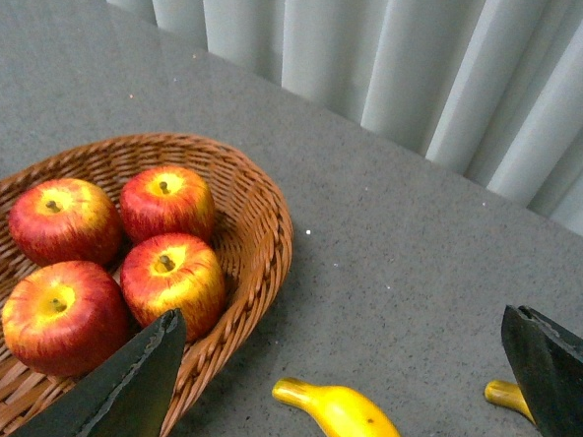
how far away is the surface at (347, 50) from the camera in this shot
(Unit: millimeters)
512 millimeters
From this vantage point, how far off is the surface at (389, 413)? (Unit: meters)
0.27 meters
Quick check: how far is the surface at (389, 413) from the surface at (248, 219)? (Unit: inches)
7 inches
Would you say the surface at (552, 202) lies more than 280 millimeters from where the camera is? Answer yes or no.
yes
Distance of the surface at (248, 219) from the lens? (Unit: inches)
13 inches
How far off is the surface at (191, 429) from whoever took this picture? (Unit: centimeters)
26 centimeters
